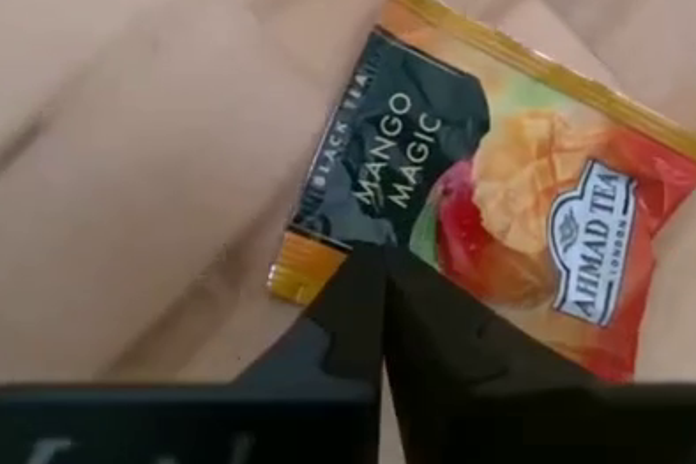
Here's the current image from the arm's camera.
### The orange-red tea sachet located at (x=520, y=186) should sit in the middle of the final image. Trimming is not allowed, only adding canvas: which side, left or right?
Right.

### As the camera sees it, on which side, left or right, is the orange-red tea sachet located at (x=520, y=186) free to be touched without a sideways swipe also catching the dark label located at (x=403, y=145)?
Right.

